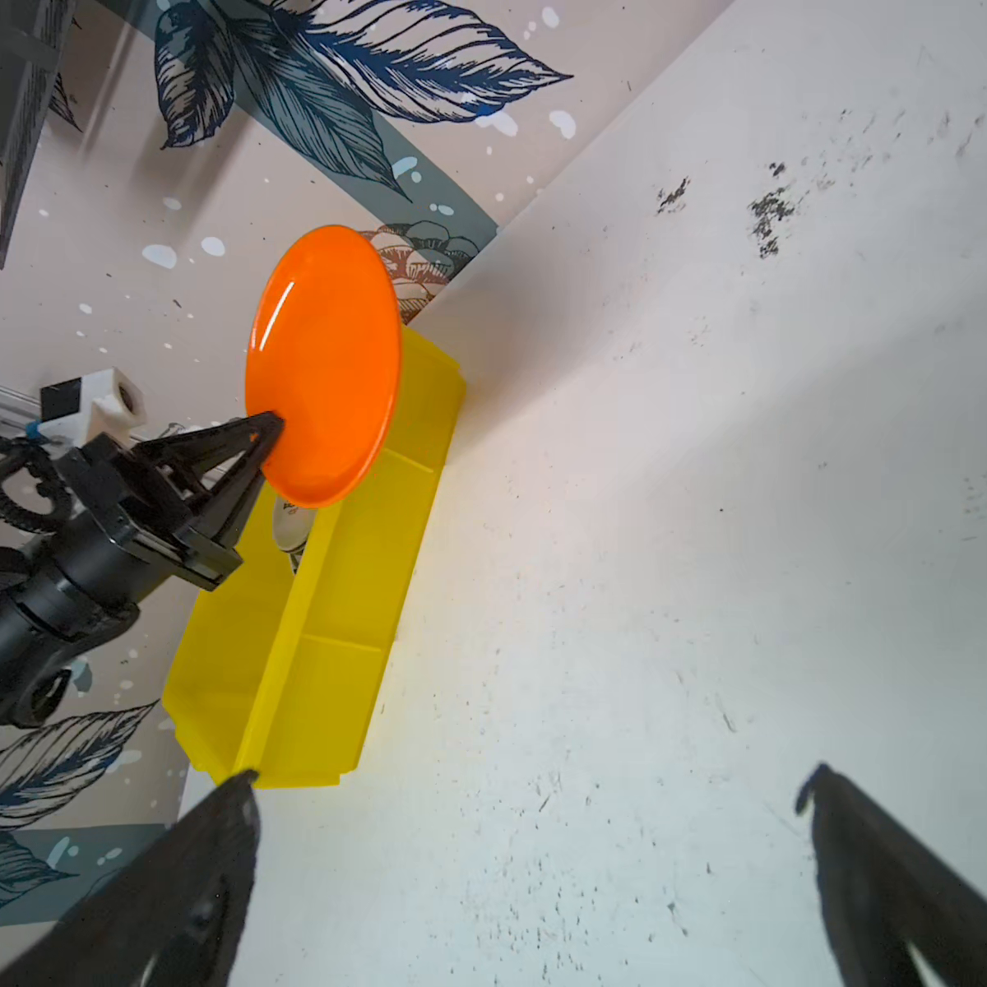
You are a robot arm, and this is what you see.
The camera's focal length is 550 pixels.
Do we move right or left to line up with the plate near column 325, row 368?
left
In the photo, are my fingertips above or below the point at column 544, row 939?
above
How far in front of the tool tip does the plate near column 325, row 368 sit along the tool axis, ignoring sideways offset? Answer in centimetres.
around 27.1 centimetres
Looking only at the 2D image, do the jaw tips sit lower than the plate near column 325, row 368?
yes
